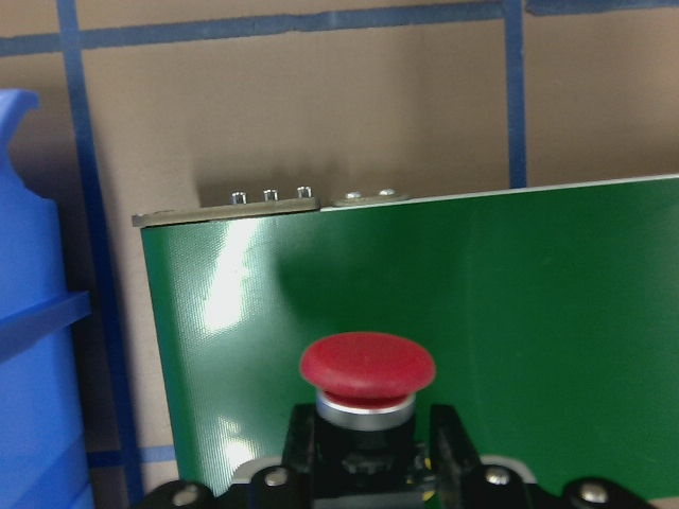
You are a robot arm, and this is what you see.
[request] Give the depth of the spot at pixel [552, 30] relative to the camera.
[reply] 0.261 m.
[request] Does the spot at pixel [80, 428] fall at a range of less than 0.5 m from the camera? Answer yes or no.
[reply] Yes.
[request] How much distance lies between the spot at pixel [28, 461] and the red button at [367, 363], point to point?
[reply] 0.183 m.
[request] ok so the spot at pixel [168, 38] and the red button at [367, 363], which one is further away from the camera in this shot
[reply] The spot at pixel [168, 38].
